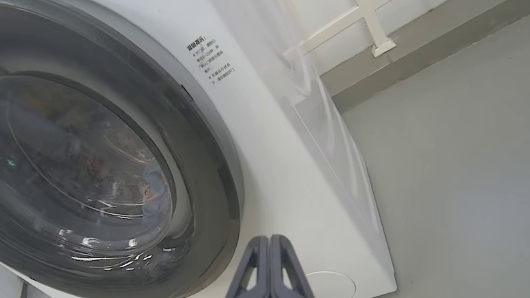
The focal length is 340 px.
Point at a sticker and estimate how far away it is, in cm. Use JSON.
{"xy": [208, 54], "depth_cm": 32.6}
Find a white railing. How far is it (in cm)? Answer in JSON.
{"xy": [370, 1], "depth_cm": 89.6}
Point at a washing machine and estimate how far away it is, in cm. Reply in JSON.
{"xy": [110, 49], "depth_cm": 29.1}
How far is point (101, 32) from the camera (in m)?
0.29
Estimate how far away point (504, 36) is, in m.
0.87
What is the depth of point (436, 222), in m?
0.56
